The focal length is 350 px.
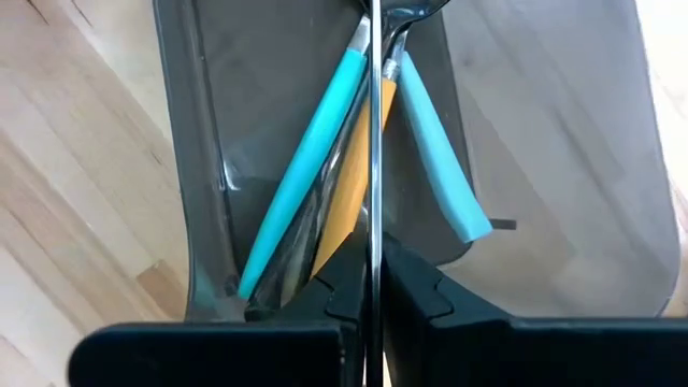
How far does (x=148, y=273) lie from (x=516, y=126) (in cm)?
19.0

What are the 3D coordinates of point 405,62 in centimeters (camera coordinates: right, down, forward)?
(3.0, -6.1, 16.6)

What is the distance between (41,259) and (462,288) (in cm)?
15.0

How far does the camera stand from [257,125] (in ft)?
0.502

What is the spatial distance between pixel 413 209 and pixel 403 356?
0.098 metres

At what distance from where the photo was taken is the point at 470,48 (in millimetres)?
182

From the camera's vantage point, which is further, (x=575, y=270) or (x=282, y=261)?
(x=575, y=270)

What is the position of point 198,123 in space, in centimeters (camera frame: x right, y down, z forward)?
(-6.0, -2.9, 14.7)

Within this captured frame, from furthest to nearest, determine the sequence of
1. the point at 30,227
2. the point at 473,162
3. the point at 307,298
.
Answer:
the point at 473,162 → the point at 30,227 → the point at 307,298

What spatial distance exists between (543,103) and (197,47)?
7.02 inches

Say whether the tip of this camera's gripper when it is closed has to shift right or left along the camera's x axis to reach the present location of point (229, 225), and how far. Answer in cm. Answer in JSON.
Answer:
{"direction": "left", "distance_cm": 5.8}

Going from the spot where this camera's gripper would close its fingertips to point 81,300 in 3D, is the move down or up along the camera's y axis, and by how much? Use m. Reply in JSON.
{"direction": "down", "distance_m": 0.023}

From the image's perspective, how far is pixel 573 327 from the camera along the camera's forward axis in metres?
0.036

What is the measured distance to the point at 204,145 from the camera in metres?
0.147

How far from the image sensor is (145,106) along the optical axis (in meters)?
0.142

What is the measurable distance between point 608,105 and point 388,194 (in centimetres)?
14.8

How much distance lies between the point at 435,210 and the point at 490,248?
0.123 feet

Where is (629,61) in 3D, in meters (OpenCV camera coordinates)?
(0.173, -0.078, 0.209)

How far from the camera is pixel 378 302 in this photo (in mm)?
85

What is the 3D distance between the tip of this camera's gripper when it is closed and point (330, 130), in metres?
0.062

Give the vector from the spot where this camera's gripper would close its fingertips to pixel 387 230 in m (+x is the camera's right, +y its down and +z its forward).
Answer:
(0.011, 0.000, 0.058)

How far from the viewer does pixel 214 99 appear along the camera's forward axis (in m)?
0.149

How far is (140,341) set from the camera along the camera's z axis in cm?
3.6

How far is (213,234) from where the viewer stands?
147mm

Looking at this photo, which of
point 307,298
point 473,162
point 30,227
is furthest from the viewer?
point 473,162

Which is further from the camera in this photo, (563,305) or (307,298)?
(563,305)

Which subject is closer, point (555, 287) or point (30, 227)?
point (30, 227)
